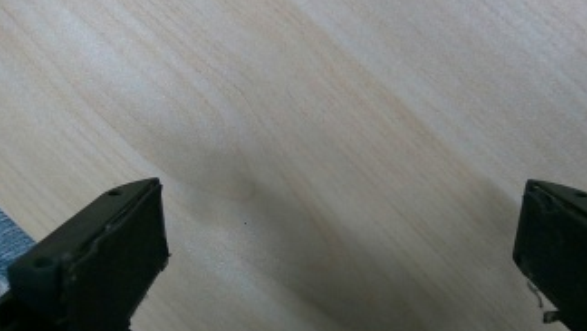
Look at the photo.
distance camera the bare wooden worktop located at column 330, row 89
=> 10.8 cm
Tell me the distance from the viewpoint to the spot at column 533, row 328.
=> 11.0 cm
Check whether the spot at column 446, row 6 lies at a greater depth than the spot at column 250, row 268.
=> no
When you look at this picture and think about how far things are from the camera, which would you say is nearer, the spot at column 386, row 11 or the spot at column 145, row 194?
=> the spot at column 145, row 194
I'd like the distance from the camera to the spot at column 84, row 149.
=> 12.2 cm
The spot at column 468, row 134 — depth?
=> 10.4 cm
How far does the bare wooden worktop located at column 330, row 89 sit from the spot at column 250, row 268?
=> 5.8 cm
